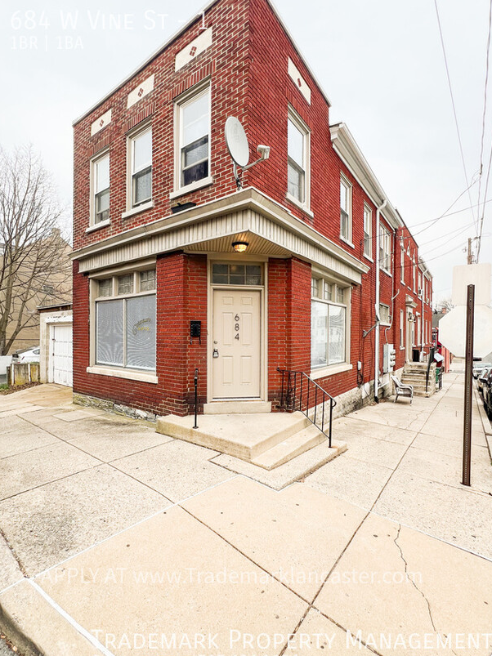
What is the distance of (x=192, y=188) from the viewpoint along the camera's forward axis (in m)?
5.74

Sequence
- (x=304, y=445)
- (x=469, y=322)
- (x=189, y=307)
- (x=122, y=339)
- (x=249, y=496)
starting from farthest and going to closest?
1. (x=122, y=339)
2. (x=189, y=307)
3. (x=304, y=445)
4. (x=469, y=322)
5. (x=249, y=496)

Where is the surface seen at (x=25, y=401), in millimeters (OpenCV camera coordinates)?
(-6470, 2178, 9162)

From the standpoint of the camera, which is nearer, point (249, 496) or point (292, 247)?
point (249, 496)

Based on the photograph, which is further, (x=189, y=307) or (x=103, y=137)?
(x=103, y=137)

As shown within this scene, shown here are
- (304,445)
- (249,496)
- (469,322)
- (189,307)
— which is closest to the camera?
(249,496)

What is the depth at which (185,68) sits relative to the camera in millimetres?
6082

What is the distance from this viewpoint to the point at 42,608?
6.75 feet

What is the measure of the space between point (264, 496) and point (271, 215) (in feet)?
13.6

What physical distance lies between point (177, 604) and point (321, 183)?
7.93 meters

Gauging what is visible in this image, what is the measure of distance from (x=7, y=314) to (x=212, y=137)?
16.4 m

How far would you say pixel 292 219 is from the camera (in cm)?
566

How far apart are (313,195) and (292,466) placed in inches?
225

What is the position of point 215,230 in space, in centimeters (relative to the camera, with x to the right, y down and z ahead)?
(-52, -165, 531)

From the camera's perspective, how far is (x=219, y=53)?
18.4 feet

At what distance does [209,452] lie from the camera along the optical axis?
4641 mm

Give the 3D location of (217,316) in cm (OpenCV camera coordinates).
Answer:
(-54, -21, 604)

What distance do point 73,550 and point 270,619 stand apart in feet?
5.64

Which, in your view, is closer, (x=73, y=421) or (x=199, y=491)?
(x=199, y=491)

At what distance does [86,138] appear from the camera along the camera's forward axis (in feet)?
27.4

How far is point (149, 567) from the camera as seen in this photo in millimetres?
2378

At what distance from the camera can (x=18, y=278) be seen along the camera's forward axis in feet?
56.6

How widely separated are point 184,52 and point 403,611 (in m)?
8.67
